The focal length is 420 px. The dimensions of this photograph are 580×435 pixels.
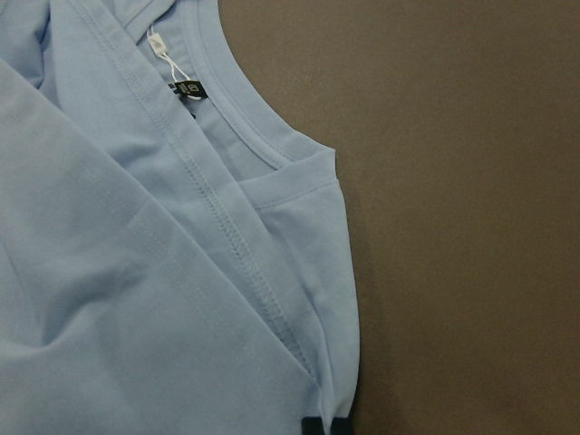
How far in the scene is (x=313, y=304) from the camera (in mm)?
180

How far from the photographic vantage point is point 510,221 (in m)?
0.186

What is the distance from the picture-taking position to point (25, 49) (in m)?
0.276

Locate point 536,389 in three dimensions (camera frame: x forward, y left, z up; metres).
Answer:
(0.156, -0.092, -0.065)

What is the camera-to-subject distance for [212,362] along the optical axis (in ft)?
0.568

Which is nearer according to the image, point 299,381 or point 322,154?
point 299,381

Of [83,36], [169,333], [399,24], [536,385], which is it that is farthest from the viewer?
[83,36]

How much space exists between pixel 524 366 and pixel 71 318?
0.189 m

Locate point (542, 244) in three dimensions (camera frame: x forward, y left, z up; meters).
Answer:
(0.179, -0.108, -0.012)

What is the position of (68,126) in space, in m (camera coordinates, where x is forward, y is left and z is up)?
(0.218, 0.116, 0.047)

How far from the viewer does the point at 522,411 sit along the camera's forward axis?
15.4 cm

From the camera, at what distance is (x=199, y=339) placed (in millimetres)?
178

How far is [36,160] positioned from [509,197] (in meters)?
0.234

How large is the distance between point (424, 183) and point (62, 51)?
0.779 ft

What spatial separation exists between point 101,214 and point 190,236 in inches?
1.83

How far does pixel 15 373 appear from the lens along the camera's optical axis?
0.173 meters

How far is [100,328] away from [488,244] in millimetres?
174

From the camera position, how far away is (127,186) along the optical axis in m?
0.207

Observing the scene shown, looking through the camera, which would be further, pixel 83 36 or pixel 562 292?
pixel 83 36

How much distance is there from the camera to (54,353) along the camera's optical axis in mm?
177

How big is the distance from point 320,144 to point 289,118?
2.7cm

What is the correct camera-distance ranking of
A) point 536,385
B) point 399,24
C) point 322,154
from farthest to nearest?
point 399,24, point 322,154, point 536,385

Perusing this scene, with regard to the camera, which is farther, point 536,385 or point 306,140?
point 306,140
